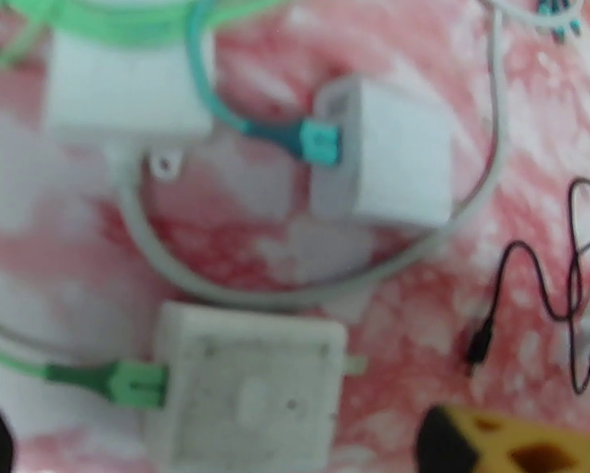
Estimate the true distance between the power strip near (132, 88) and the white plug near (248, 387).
0.095 m.
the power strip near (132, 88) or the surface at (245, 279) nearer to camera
The power strip near (132, 88).
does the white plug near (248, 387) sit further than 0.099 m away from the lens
Yes.
